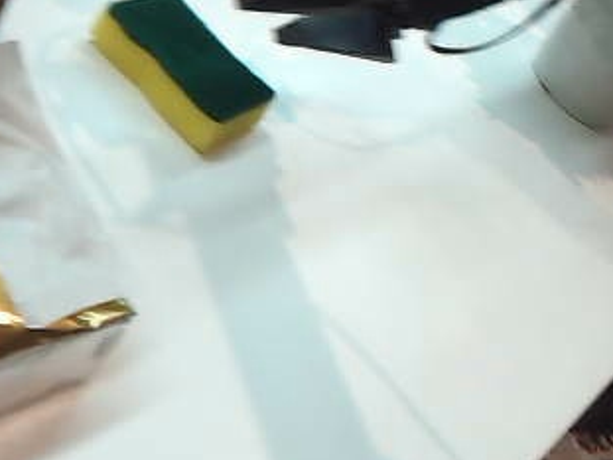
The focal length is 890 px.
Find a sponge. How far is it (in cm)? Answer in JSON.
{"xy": [152, 38], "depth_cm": 55.5}
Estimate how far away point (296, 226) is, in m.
0.573
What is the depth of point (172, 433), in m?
0.421
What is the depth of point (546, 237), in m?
0.767
